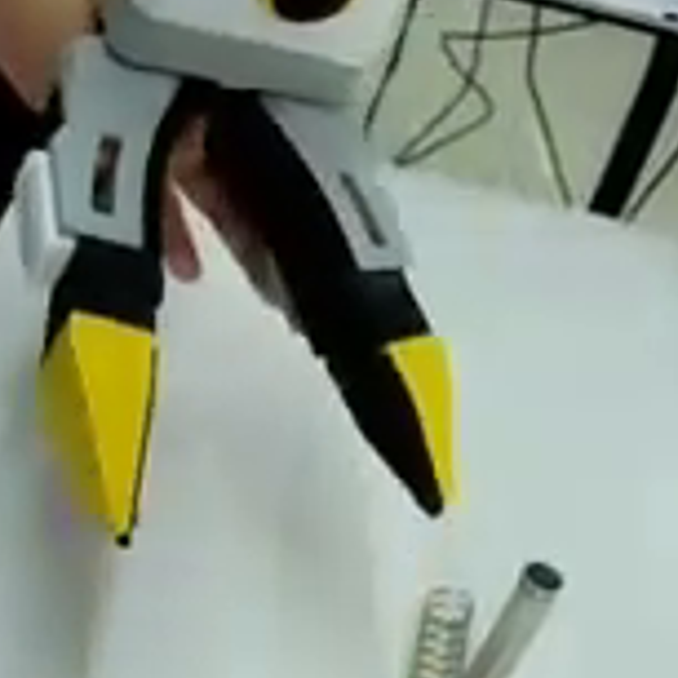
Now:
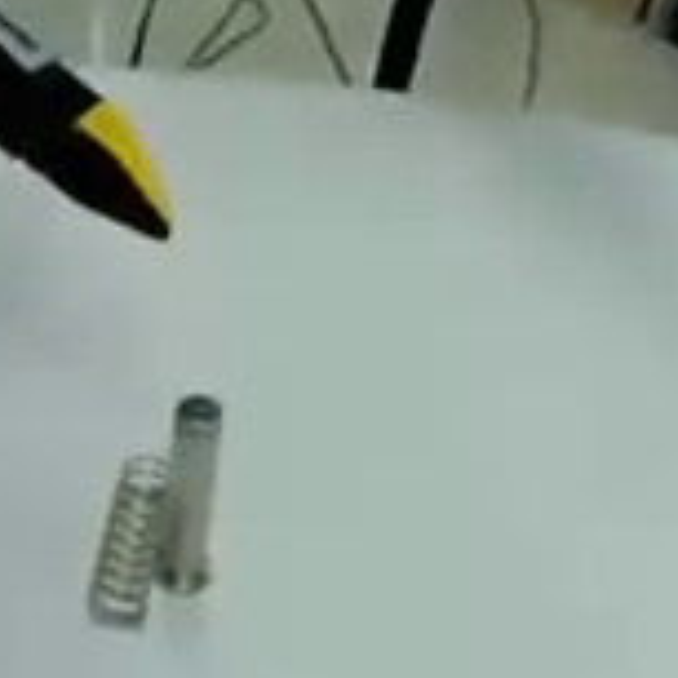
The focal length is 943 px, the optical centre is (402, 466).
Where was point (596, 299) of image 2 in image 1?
out of view
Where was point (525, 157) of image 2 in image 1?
out of view
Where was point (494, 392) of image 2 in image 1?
out of view
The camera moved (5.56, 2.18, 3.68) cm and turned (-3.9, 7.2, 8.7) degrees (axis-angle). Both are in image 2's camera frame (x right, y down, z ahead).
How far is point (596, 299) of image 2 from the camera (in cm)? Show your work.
In image 1: out of view, so can't triangulate
Depth ≈ 43.2 cm
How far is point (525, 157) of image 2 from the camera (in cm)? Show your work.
In image 1: out of view, so can't triangulate
Depth ≈ 55.5 cm
